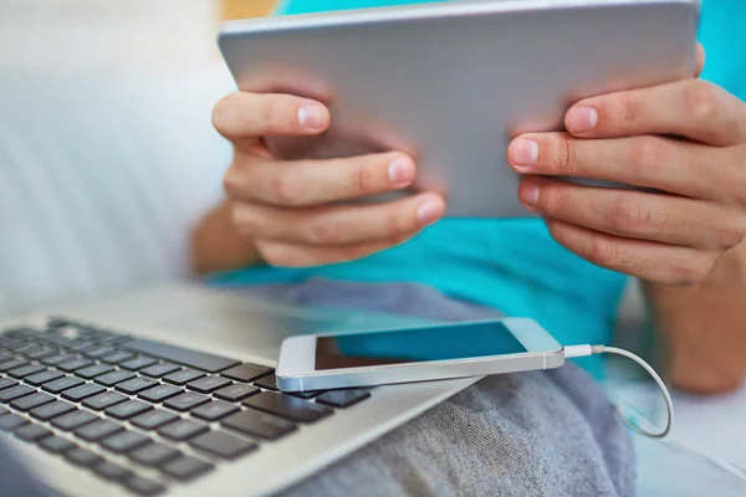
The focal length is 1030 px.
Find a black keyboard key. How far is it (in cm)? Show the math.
Position in the image: (182, 355)
Edge pixels: (122, 344), (239, 363)
Apparent size = sqrt((239 - 122)**2 + (363 - 344)**2) = 119 px
Physical size ~ 5.3 cm
Depth = focal length * physical size / apparent size = 1030 * 5.3 / 119 = 45.9 cm
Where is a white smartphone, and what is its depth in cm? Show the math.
Position in the image: (415, 353)
Edge pixels: (276, 368), (557, 343)
Apparent size = sqrt((557 - 276)**2 + (368 - 343)**2) = 282 px
Physical size ~ 11.6 cm
Depth = focal length * physical size / apparent size = 1030 * 11.6 / 282 = 42.4 cm
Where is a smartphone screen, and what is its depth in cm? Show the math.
Position in the image: (415, 346)
Edge pixels: (316, 353), (515, 338)
Apparent size = sqrt((515 - 316)**2 + (353 - 338)**2) = 200 px
Physical size ~ 8.4 cm
Depth = focal length * physical size / apparent size = 1030 * 8.4 / 200 = 43.3 cm
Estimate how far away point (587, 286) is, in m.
0.582
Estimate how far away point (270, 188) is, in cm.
50.3
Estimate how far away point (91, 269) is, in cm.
66.8
